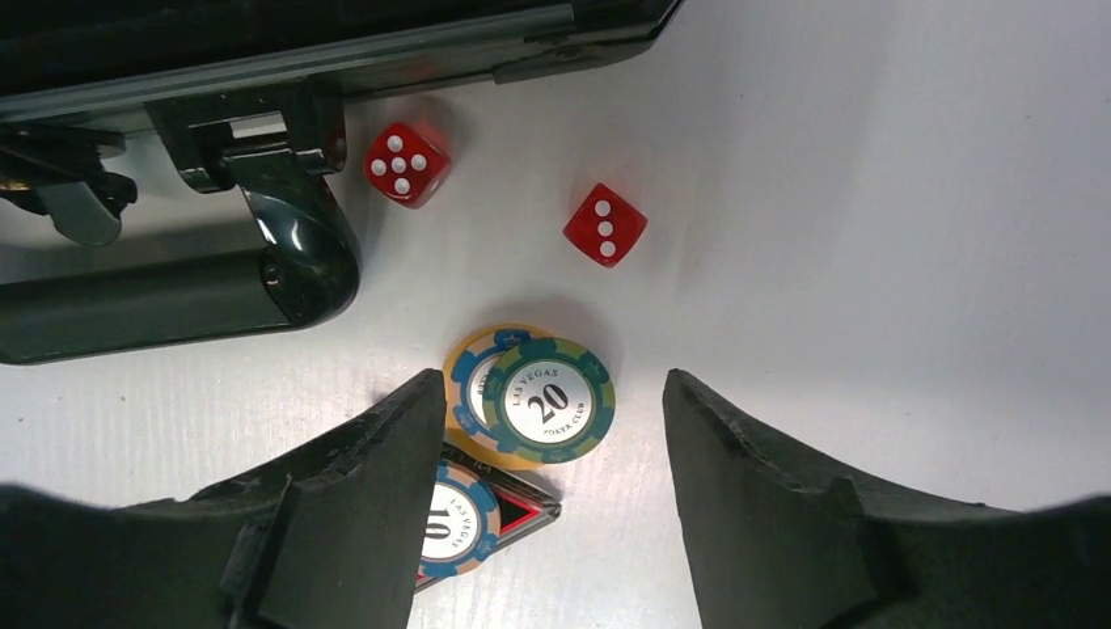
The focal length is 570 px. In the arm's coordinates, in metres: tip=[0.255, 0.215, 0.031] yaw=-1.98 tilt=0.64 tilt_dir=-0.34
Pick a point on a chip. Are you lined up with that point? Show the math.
Chip: at (549, 399)
Going straight down, the gripper lands at: (557, 357)
Gap right in the image ~ -0.002 m
Gap up in the image ~ -0.012 m
Image right, in the arm's axes = (cos(yaw), sin(yaw)) = (cos(-1.98), sin(-1.98)) = (-0.398, -0.917)
Image up, in the arm's axes = (-sin(yaw), cos(yaw)) = (0.917, -0.398)
Move = gap right * image right + gap up * image up = -0.002 * (-0.398, -0.917) + (-0.012) * (0.917, -0.398) = (-0.010, 0.007) m
Target = tip + move = (0.255, 0.215) + (-0.010, 0.007) = (0.245, 0.222) m
Distance to move = sqrt((-0.010)**2 + 0.007**2) = 0.012 m
Lined up (within 0.02 m)? 0.012 < 0.02, so yes
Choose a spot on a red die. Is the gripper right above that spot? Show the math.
Red die: at (603, 229)
Going straight down, the gripper lands at: (557, 357)
Gap right in the image ~ 0.012 m
Gap up in the image ~ 0.038 m
Image right, in the arm's axes = (cos(yaw), sin(yaw)) = (cos(-1.98), sin(-1.98)) = (-0.398, -0.917)
Image up, in the arm's axes = (-sin(yaw), cos(yaw)) = (0.917, -0.398)
Move = gap right * image right + gap up * image up = 0.012 * (-0.398, -0.917) + 0.038 * (0.917, -0.398) = (0.030, -0.026) m
Target = tip + move = (0.255, 0.215) + (0.030, -0.026) = (0.285, 0.189) m
Distance to move = sqrt(0.030**2 + (-0.026)**2) = 0.040 m
Lined up (within 0.02 m)? 0.040 >= 0.02, so no
